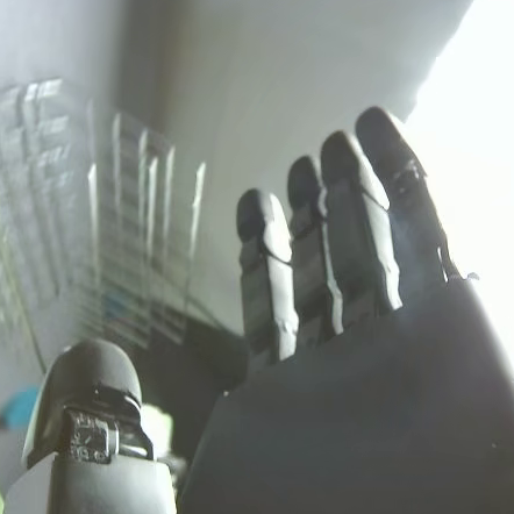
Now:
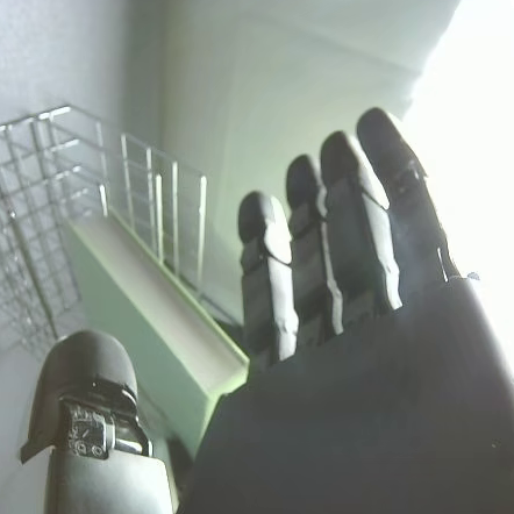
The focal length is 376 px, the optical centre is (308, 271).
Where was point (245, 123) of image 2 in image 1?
[244, 114]
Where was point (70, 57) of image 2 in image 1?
[64, 28]
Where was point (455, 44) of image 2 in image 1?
[463, 44]
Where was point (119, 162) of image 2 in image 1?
[109, 145]
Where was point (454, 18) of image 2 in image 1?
[464, 17]
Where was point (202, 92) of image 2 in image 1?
[201, 79]
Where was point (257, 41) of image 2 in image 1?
[262, 29]
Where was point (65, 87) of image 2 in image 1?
[57, 60]
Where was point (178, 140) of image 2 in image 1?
[171, 128]
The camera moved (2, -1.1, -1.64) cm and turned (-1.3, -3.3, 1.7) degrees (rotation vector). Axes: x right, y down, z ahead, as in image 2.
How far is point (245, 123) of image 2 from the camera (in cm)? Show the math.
Match in image 1: (244, 114)
Lens distortion: small
Without the rotation = (244, 114) rotated by (1.3, 3.3, -1.7) degrees = (261, 107)
Disparity in x = 261 - 245 = 16 px
Pixels from centre = 261 - 308 = -47 px
Depth = (focal length * move right - pixels from centre * move ahead) / disparity = (376 * 2 - (-47) * (-1.64)) / 16 = (752 - 77.08) / 16 = 674.92 / 16 = 42.2 cm
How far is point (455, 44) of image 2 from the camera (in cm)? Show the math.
Match in image 1: (463, 44)
Lens distortion: small
Without the rotation = (463, 44) rotated by (1.3, 3.3, -1.7) degrees = (484, 21)
Disparity in x = 484 - 455 = 29 px
Pixels from centre = 484 - 308 = 176 px
Depth = (focal length * move right - pixels from centre * move ahead) / disparity = (376 * 2 - 176 * (-1.64)) / 29 = (752 - (-288.64)) / 29 = 1040.64 / 29 = 35.9 cm
